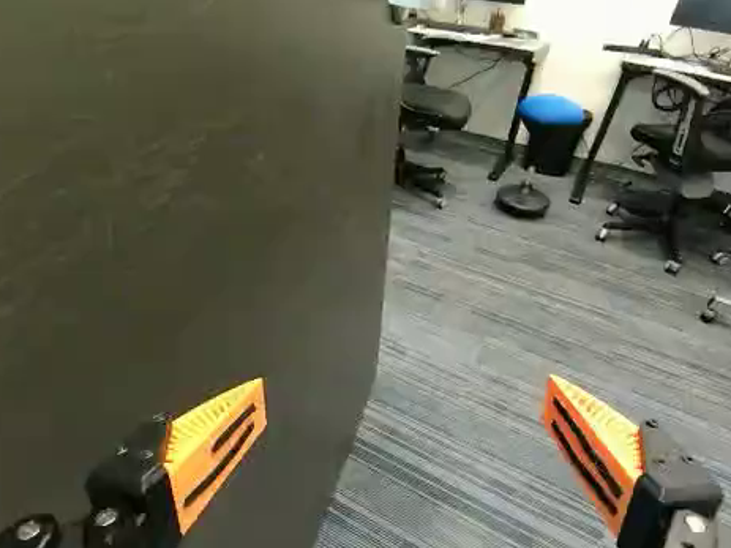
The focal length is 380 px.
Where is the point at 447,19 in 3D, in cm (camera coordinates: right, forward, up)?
(57.4, 268.5, 175.7)

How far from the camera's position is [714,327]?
1.440 meters

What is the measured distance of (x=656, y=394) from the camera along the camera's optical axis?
45.82 inches

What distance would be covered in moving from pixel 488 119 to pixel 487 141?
16.7 centimetres

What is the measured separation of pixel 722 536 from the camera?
0.089m

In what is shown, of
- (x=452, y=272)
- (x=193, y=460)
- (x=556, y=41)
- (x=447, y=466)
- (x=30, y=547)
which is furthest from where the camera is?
(x=556, y=41)

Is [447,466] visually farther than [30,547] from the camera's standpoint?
Yes

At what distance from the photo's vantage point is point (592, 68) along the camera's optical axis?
2434 mm

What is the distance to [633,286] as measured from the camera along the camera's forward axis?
1.651 m

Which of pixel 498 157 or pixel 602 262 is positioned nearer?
pixel 602 262

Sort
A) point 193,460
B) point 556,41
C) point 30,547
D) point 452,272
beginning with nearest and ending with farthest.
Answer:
point 30,547, point 193,460, point 452,272, point 556,41

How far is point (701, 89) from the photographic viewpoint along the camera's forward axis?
1.432 metres

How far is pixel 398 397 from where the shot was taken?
3.754ft

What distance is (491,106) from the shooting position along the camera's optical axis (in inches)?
112.63

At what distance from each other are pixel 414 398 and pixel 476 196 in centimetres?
157.1

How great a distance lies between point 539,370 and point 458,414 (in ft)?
1.201

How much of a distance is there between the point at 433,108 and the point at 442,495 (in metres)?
1.665

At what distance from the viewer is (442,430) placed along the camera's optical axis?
1053 millimetres

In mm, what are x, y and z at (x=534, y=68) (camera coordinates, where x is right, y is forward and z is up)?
(1078, 2401, 1305)

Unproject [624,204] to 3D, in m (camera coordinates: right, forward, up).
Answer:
(1.586, 2.205, 0.427)

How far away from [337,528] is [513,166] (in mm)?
2638

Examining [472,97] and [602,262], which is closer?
[602,262]

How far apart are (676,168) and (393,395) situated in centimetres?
175.6
